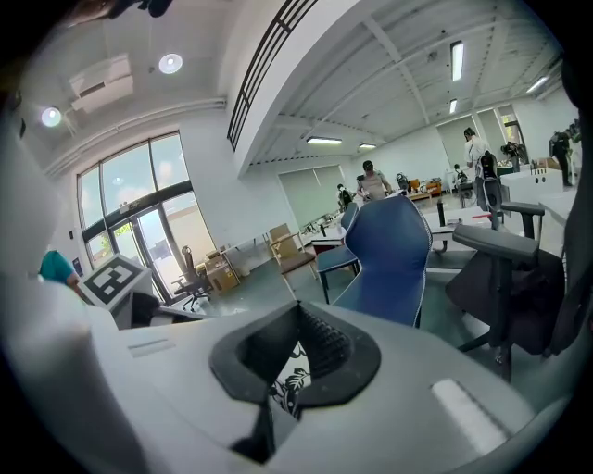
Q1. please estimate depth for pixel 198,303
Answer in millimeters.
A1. Roughly 2367 millimeters.

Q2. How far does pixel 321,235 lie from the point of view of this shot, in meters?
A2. Roughly 1.936 meters.

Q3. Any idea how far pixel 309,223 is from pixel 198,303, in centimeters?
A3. Roughly 376.1 centimeters.

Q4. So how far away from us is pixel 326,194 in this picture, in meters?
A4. Roughly 5.122 meters.

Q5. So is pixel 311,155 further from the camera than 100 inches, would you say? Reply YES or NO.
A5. YES.

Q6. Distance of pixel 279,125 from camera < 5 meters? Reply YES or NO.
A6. YES.

